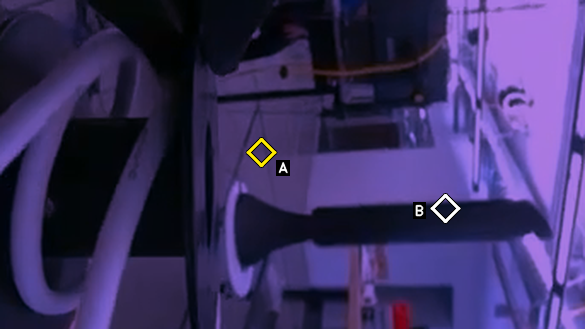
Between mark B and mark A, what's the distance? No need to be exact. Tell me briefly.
The 3D distance between mark B and mark A comes to 3.0 metres.
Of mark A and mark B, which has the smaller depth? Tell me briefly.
The nearer to the camera, of mark A and mark B, is mark B.
